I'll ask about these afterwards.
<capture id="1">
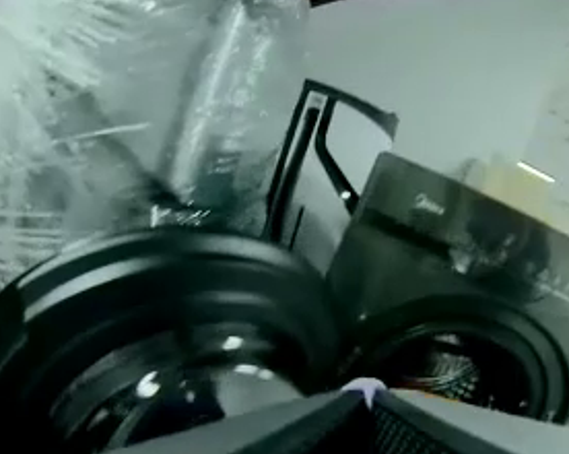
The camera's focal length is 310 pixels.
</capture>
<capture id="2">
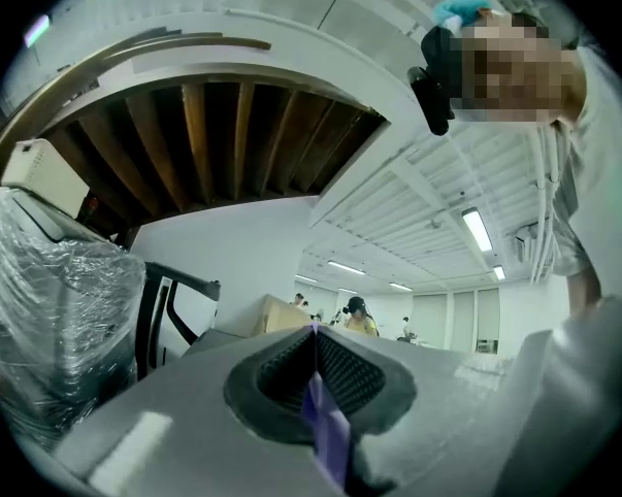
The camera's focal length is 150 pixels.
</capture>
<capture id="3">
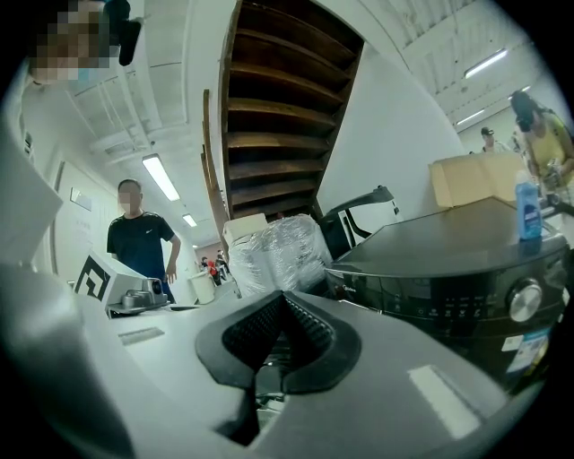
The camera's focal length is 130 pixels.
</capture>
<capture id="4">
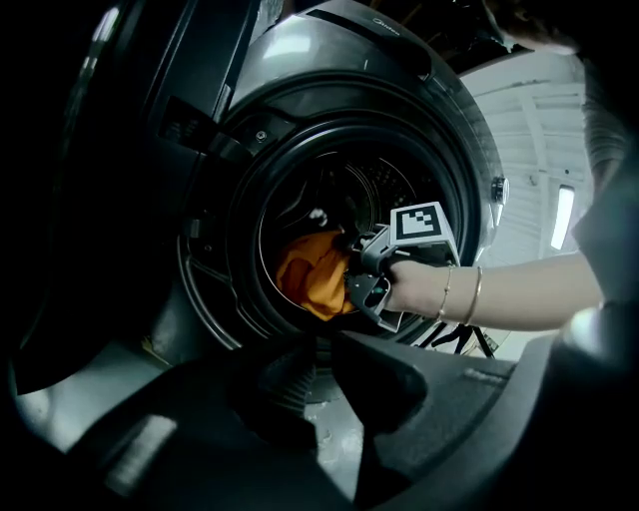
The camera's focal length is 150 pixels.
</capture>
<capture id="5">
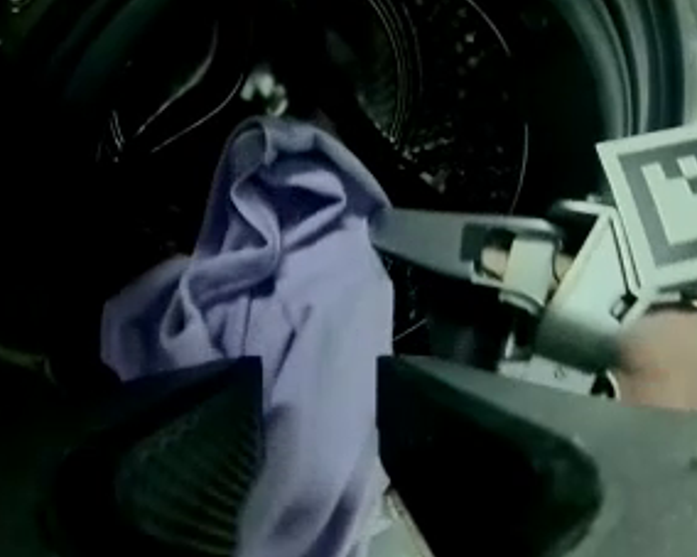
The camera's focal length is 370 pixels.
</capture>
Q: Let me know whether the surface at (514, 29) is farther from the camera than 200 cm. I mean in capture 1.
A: no
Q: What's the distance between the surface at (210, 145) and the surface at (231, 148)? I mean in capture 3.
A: 44.9 cm
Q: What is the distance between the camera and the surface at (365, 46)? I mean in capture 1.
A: 143.6 cm
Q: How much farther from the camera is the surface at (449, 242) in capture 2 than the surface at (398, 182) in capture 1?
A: 178.7 cm
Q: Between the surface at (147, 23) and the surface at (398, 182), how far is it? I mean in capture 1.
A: 42.6 cm
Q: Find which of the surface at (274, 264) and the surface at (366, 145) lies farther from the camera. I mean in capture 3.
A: the surface at (366, 145)
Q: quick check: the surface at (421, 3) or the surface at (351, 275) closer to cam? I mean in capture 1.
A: the surface at (351, 275)
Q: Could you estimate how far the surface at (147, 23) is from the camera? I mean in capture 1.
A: 38.8 cm
